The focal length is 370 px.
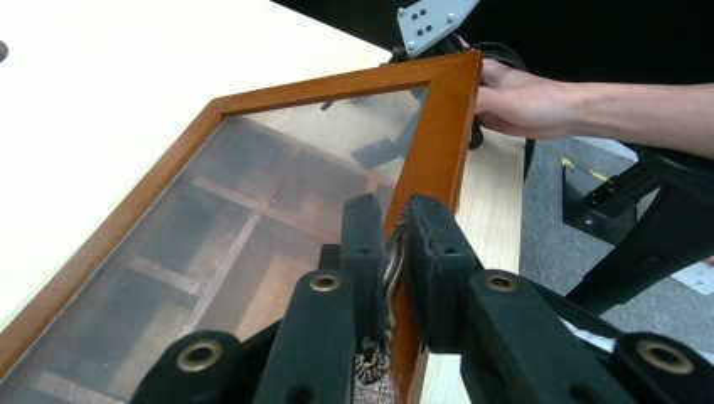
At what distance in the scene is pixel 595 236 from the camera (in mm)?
1459

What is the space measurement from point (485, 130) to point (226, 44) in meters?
0.317

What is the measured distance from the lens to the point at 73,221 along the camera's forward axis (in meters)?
0.263

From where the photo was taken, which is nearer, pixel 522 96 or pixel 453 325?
pixel 453 325

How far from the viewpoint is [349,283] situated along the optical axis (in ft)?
0.235

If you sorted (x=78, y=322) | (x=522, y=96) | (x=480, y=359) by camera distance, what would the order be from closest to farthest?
(x=480, y=359) → (x=78, y=322) → (x=522, y=96)

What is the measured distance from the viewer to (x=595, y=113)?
329mm

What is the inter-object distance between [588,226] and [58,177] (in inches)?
65.52

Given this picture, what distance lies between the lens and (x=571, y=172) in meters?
1.630

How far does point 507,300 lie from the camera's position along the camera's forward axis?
0.066m

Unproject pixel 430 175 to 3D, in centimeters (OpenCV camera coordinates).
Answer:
(3.2, -1.2, 16.1)

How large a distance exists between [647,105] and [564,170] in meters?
1.479

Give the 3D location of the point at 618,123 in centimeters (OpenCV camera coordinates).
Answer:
(23.7, -7.1, 32.8)

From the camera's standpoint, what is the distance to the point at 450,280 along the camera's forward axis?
77 millimetres

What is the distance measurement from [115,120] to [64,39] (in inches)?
4.59

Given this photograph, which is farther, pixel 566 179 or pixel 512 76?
pixel 566 179

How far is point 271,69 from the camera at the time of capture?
0.404 metres
